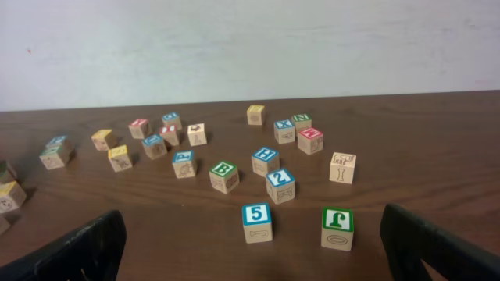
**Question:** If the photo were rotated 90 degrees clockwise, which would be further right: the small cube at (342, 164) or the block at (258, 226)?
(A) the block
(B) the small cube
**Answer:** B

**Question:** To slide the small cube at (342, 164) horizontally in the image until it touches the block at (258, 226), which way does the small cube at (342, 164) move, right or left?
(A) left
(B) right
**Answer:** A

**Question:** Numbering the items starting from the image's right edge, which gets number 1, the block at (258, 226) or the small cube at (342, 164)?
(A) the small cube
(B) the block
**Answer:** A

